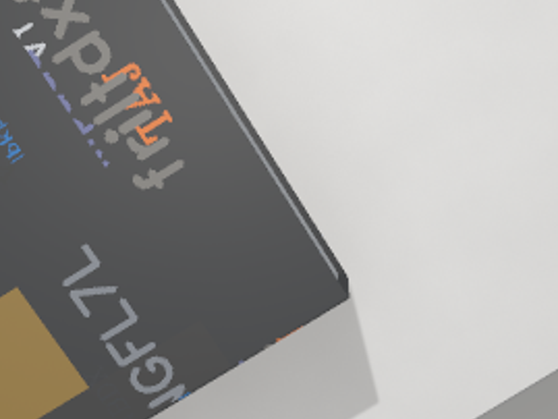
(1) How far is pixel (67,144) from me, looking through this camera, in meters?
Solution: 0.17
(2) Does pixel (123,3) appear closer to the camera than pixel (403,169) in this picture? (Y/N)
Solution: Y
(3) Let me know the depth of the book located at (23,169). Report lengths in meters.
Solution: 0.17
(4) How far from the camera would you say pixel (260,23) is, in meters?
Solution: 0.19
